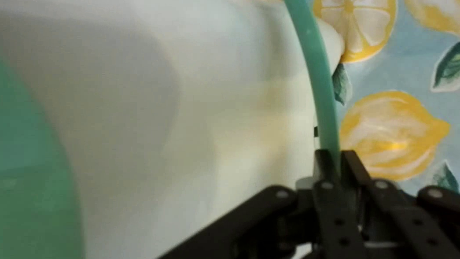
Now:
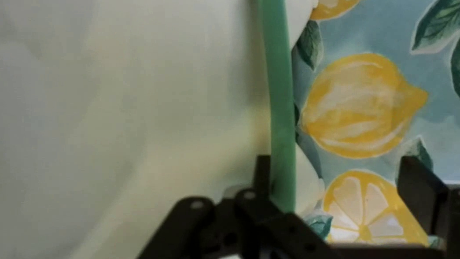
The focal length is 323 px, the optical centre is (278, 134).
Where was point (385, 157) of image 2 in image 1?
[415, 180]
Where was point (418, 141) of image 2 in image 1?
[444, 165]
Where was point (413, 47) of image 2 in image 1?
[434, 86]
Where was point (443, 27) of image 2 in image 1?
[459, 69]
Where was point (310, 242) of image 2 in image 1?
on the gripper
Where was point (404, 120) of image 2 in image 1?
[430, 148]
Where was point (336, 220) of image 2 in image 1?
hidden
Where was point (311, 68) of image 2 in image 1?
[341, 103]
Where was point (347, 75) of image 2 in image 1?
[375, 109]
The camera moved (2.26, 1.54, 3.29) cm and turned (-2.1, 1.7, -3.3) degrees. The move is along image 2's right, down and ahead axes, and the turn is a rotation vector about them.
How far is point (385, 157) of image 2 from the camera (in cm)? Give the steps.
In image 1: (415, 180)
Lens distortion: small
Without the rotation = (415, 180) rotated by (2.1, -1.7, 3.3) degrees = (401, 175)
Disparity in y = 175 - 157 = 18 px
Pixels from centre = 175 - 134 = 41 px
Depth = (focal length · move down - pixels from centre · move ahead) / disparity = (323 · 1.54 - 41 · 3.29) / 18 = (497.42 - 134.89) / 18 = 362.53 / 18 = 20.1 cm
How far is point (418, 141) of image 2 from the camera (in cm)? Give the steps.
In image 1: (444, 165)
Lens distortion: small
Without the rotation = (444, 165) rotated by (2.1, -1.7, 3.3) degrees = (430, 162)
Disparity in y = 162 - 141 = 21 px
Pixels from centre = 162 - 134 = 28 px
Depth = (focal length · move down - pixels from centre · move ahead) / disparity = (323 · 1.54 - 28 · 3.29) / 21 = (497.42 - 92.12) / 21 = 405.3 / 21 = 19.3 cm
